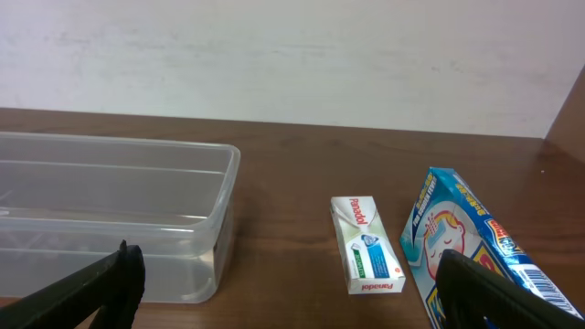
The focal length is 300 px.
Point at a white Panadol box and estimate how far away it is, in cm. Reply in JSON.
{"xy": [375, 274], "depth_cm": 27.1}
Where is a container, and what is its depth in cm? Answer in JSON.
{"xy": [96, 191], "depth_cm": 33.9}
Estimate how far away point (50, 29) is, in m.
0.530
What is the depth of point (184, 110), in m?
0.606
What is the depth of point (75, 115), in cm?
59.2
